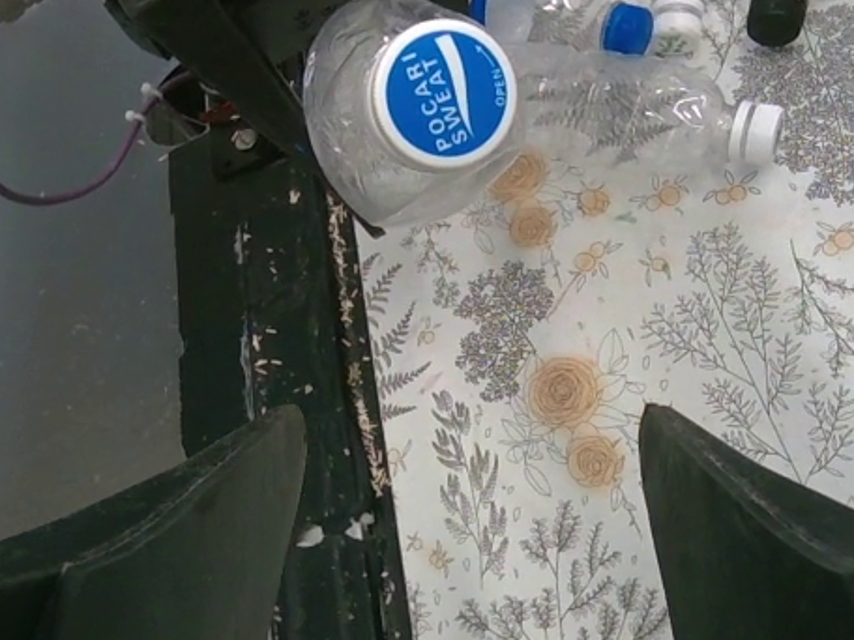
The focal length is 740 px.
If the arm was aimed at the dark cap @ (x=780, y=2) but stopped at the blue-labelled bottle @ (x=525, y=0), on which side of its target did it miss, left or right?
left

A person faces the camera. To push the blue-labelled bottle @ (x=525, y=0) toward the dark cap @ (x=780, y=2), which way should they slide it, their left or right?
left

